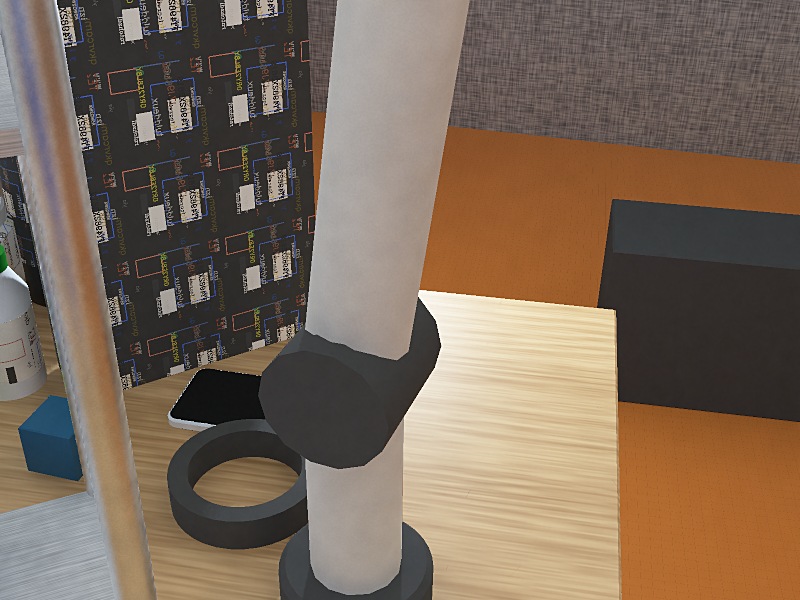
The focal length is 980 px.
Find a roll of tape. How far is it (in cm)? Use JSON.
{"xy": [235, 520], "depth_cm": 61.0}
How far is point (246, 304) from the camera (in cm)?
78.5
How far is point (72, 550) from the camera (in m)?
0.606
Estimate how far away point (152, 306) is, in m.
0.740
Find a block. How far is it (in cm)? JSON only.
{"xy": [51, 440], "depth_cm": 65.8}
